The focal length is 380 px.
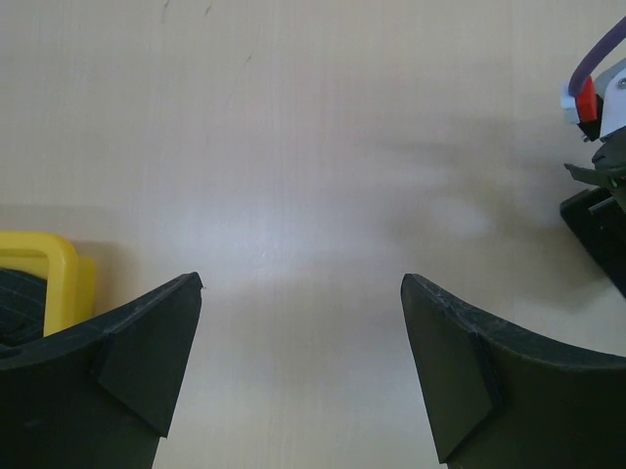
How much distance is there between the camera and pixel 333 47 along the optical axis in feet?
1.03

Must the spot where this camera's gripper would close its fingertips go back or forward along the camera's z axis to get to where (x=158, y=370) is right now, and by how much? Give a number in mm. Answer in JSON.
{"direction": "back", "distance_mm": 38}

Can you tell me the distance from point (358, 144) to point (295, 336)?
0.527 feet

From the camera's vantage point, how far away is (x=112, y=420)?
0.09 m

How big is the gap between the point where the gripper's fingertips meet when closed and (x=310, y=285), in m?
0.15

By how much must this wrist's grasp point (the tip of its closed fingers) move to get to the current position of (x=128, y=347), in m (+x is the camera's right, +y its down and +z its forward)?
(-0.040, 0.010, -0.056)

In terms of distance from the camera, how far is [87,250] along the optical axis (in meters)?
0.29

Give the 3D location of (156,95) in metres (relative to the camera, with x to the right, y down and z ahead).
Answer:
(-0.128, -0.117, 0.305)

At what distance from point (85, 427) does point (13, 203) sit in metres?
0.29

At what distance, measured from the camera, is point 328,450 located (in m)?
0.29

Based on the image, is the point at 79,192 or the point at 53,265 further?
the point at 79,192

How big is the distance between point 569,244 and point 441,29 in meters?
0.21

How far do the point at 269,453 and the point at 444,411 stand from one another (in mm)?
226

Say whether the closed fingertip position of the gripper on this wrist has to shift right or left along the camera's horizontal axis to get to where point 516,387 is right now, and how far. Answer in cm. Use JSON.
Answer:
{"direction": "right", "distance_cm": 4.1}

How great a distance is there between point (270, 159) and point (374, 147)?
0.08 metres

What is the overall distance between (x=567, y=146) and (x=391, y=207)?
0.16 metres

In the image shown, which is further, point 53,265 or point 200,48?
point 200,48

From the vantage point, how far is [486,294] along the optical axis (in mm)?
305

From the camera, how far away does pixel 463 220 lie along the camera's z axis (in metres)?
0.31

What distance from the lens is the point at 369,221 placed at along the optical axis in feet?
1.00

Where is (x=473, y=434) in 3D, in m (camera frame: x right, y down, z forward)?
(0.036, 0.044, 0.086)

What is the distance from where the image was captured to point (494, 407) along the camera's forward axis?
7.5cm

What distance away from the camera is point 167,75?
1.008 ft

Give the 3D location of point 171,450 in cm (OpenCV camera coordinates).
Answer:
(-10.8, 15.8, 28.4)
